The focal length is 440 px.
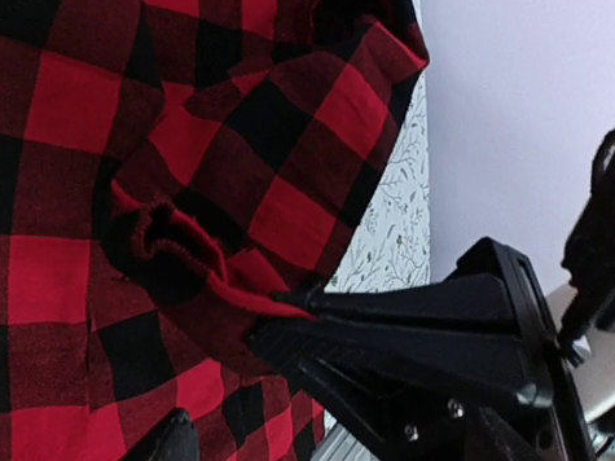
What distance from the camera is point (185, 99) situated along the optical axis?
231 mm

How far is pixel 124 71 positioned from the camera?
17.1cm

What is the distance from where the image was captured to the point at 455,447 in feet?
0.418

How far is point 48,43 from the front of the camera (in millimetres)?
139

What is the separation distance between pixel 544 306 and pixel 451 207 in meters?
0.584

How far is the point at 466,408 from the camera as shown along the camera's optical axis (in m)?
0.113

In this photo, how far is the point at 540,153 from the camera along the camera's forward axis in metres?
0.611

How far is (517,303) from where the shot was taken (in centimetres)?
13.5

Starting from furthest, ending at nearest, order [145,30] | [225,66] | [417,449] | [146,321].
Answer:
[225,66] > [146,321] > [145,30] > [417,449]

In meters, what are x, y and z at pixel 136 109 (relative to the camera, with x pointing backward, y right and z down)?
(-0.181, -0.076, -0.053)

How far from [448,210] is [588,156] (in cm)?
25.0

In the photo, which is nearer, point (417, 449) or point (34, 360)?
point (417, 449)

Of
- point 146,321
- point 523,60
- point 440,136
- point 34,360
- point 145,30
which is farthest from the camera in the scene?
point 440,136

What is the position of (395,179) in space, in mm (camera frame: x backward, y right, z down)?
(-533, 108, -63)

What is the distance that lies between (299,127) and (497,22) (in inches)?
21.67

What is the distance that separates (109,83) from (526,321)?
18.4cm

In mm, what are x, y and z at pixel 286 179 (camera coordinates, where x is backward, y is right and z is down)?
(-210, -10, -24)

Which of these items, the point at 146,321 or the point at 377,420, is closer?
the point at 377,420

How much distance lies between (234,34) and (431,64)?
19.50 inches

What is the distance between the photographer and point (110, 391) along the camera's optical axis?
195mm

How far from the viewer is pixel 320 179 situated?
214mm

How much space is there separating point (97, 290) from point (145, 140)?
0.073 meters

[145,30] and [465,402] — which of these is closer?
[465,402]
